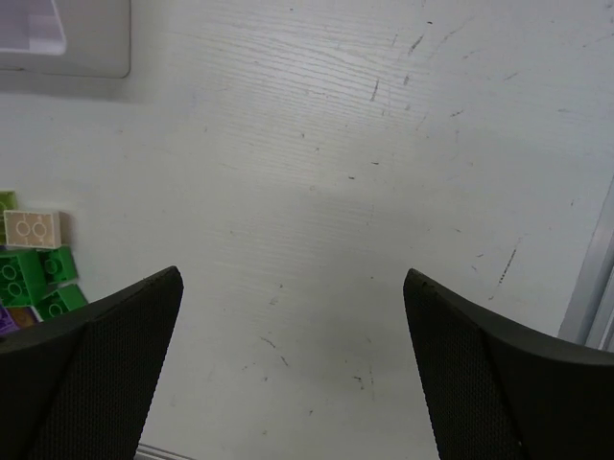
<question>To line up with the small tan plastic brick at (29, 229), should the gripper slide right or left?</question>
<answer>left</answer>
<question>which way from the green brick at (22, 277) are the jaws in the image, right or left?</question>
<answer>right</answer>
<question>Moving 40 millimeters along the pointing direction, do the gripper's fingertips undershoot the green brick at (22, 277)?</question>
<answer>yes</answer>
